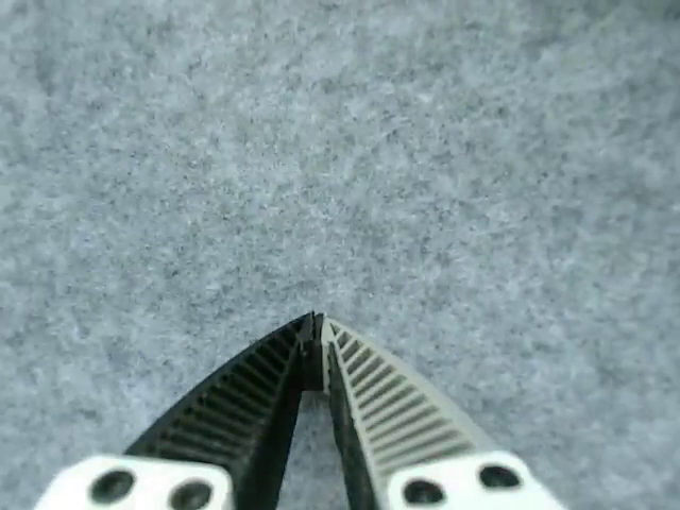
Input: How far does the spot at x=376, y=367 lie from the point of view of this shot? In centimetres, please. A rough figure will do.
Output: 10 cm
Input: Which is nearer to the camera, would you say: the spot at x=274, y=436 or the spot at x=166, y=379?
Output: The spot at x=274, y=436
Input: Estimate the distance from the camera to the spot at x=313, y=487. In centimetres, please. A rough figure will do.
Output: 13 cm
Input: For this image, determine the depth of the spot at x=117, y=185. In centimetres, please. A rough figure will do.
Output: 13 cm
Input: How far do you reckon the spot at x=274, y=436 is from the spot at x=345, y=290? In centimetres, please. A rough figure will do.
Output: 4 cm
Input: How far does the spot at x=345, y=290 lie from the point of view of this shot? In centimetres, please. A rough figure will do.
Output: 12 cm
